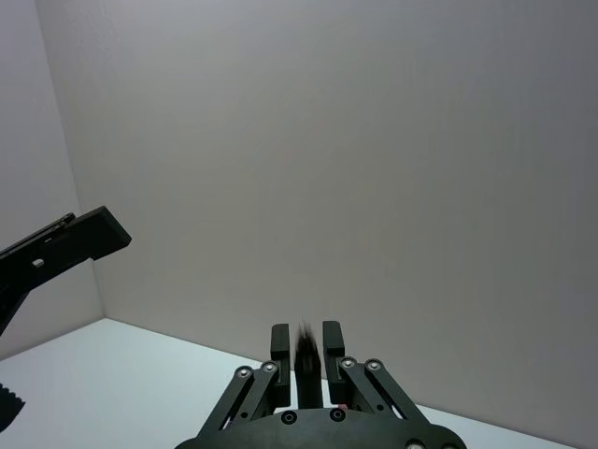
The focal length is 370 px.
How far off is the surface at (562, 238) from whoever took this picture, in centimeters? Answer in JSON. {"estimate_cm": 33.6}
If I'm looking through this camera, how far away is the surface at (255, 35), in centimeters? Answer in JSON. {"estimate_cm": 46.4}
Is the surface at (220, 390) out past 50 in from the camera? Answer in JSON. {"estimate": false}
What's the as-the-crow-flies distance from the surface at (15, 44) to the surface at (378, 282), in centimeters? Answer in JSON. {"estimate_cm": 77.7}
